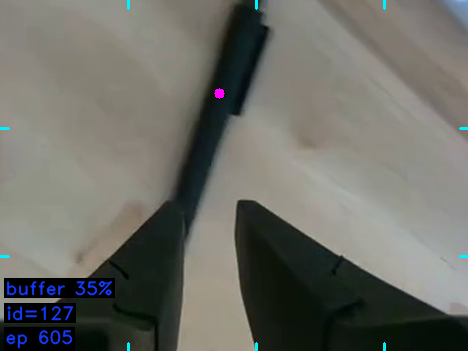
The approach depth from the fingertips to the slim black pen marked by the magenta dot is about 0.05 meters.
